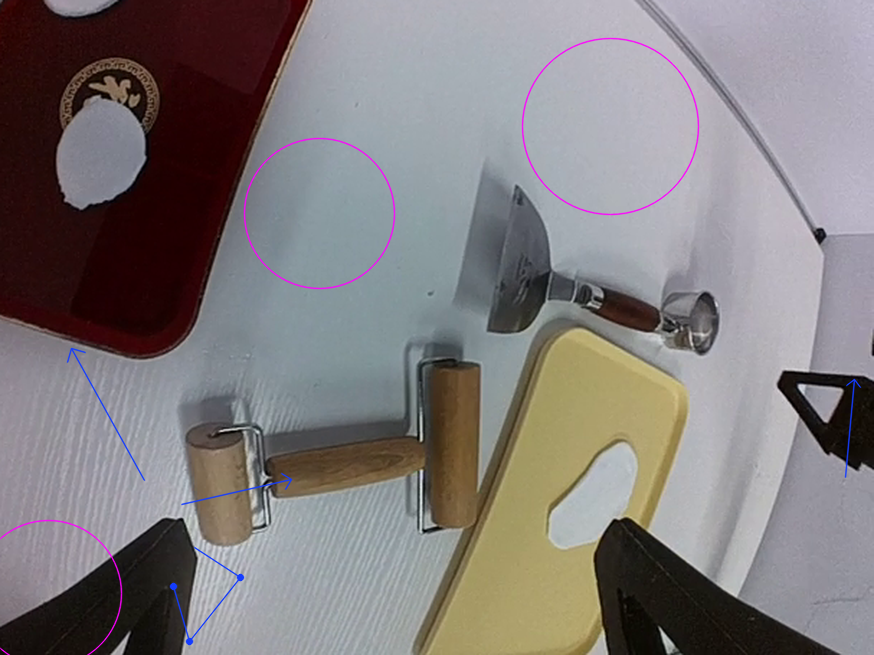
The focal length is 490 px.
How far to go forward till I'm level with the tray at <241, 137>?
7.6 inches
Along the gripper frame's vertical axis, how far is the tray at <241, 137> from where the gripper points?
2.4 inches up
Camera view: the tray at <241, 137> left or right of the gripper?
left
